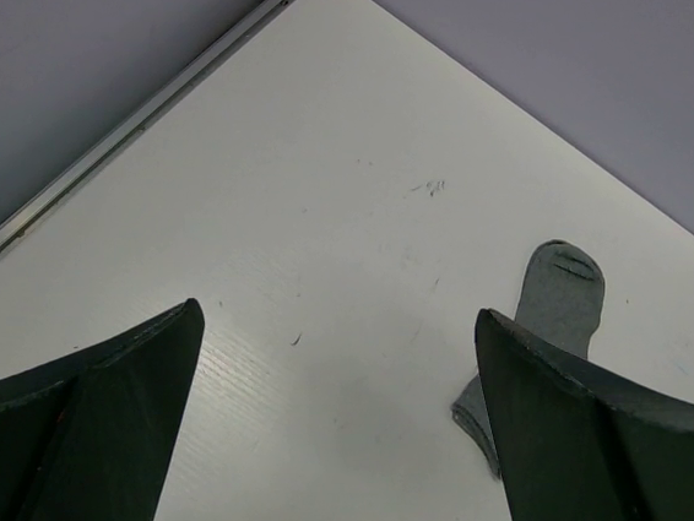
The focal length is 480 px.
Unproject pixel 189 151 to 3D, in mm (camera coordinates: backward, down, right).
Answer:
(-442, -100, -144)

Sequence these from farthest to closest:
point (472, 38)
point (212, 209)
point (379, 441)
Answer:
point (472, 38)
point (212, 209)
point (379, 441)

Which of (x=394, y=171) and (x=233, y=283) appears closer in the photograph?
(x=233, y=283)

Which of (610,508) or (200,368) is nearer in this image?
(610,508)

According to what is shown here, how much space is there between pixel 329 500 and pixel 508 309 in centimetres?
24.1

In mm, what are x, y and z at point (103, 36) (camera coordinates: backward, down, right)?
(-389, -181, -196)

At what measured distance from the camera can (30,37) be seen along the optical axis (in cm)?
33.0

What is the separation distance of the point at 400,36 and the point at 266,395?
43.2cm

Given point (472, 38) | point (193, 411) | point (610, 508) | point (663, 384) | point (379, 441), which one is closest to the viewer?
point (610, 508)

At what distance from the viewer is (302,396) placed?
389 mm

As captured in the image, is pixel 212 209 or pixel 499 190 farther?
pixel 499 190

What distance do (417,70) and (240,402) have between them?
0.407m

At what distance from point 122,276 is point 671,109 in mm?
544

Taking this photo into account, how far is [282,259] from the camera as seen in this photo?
427mm

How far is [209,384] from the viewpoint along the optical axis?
37.4cm

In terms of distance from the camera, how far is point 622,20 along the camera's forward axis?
0.443 m

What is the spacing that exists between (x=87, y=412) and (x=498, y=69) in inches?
22.60

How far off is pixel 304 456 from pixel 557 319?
27.7cm

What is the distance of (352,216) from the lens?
0.460m

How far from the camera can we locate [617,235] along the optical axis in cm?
54.1

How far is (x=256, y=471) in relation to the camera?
361 mm

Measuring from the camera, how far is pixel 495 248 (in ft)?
1.606

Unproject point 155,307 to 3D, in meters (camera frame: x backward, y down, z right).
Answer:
(-0.386, 0.037, -0.153)
